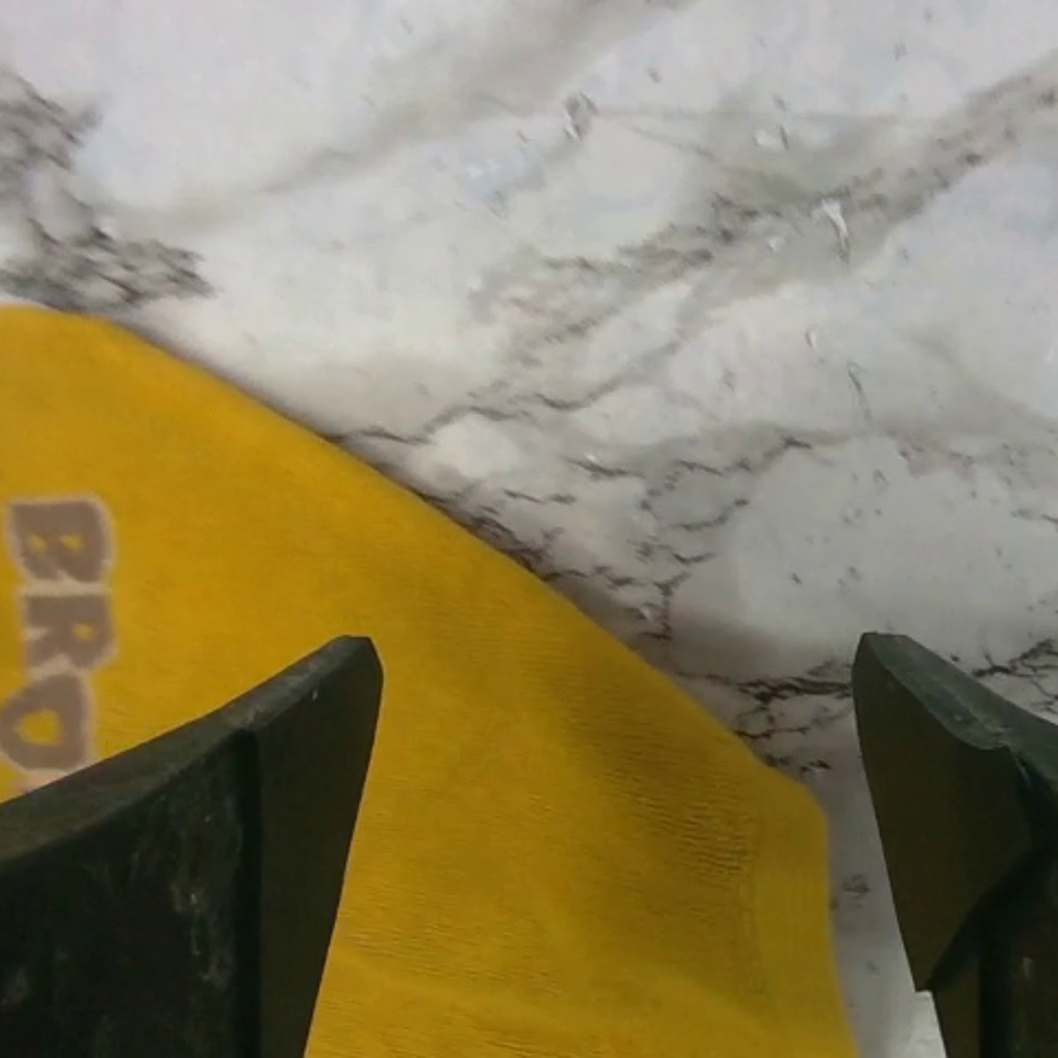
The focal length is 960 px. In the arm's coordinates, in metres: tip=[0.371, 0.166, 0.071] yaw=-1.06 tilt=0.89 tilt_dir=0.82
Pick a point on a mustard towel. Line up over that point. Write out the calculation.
Mustard towel: pixel (47, 541)
Going straight down, the gripper lands at: (714, 613)
Gap right in the picture ≈ -0.179 m
Gap up in the picture ≈ 0.014 m
Picture right, in the arm's axes = (cos(yaw), sin(yaw)) = (cos(-1.06), sin(-1.06)) = (0.489, -0.872)
Picture up, in the arm's axes = (-sin(yaw), cos(yaw)) = (0.872, 0.489)
Move = gap right × picture right + gap up × picture up = -0.179 × (0.489, -0.872) + 0.014 × (0.872, 0.489) = (-0.075, 0.163) m
Target = tip + move = (0.371, 0.166) + (-0.075, 0.163) = (0.296, 0.329) m
Distance to move = √((-0.075)² + 0.163²) = 0.179 m
Already lined up (within 0.02 m)? 0.179 ≥ 0.02, so no
